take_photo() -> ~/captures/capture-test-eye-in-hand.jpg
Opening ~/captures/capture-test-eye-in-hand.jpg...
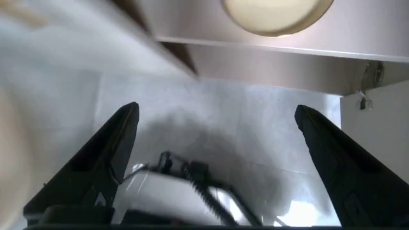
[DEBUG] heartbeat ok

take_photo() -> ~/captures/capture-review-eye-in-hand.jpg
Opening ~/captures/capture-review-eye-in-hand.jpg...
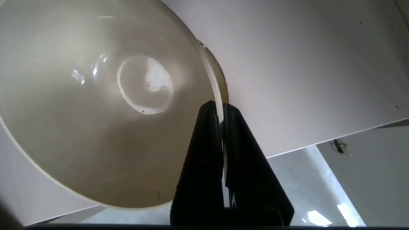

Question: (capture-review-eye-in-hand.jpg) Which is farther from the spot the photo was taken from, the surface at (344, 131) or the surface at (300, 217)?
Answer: the surface at (300, 217)

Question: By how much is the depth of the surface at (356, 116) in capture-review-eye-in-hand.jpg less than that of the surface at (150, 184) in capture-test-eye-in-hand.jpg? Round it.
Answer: 37 centimetres

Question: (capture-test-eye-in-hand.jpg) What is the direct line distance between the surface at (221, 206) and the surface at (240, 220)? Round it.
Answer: about 6 centimetres

